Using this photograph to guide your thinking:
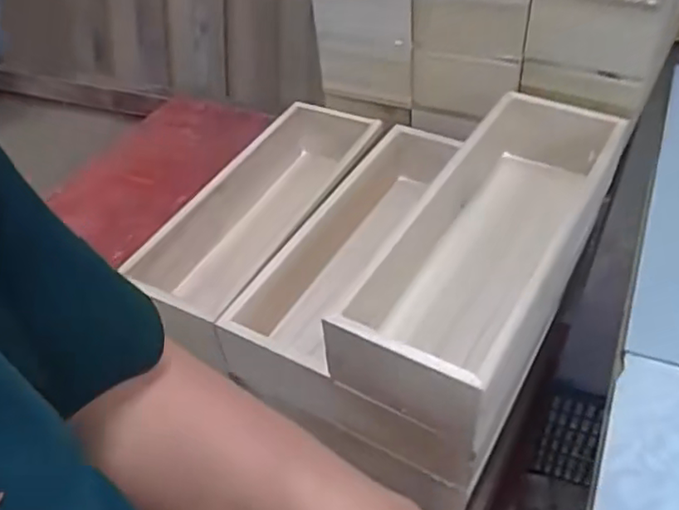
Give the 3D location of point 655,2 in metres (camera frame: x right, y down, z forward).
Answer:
(0.243, -0.193, 0.479)

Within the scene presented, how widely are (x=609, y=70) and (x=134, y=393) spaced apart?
0.47 metres

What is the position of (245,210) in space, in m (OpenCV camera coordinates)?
(-0.096, -0.045, 0.633)

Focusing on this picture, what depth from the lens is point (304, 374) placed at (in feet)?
1.39

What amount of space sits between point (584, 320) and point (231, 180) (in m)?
0.57

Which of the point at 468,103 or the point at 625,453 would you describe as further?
the point at 468,103

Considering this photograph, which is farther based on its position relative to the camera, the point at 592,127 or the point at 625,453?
the point at 592,127

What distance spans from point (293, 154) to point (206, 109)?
61.5 centimetres

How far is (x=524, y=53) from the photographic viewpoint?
54.8 centimetres

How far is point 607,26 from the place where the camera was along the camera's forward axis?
0.51m

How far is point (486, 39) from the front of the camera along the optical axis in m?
0.56

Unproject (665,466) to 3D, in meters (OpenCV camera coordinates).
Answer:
(0.190, 0.123, 0.363)

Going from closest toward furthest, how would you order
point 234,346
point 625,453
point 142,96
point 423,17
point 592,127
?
point 625,453
point 234,346
point 592,127
point 423,17
point 142,96

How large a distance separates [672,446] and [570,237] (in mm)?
137

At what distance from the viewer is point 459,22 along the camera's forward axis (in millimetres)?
557

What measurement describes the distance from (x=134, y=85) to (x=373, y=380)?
2.01 meters

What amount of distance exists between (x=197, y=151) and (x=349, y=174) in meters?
0.59

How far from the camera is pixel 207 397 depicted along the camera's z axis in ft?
0.97

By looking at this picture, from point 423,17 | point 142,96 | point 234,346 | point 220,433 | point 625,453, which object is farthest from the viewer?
point 142,96

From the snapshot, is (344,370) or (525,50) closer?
(344,370)

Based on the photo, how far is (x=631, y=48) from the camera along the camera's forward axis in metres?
0.51

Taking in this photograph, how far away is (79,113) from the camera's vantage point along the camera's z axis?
6.956ft

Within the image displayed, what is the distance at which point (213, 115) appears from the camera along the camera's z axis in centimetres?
119.4
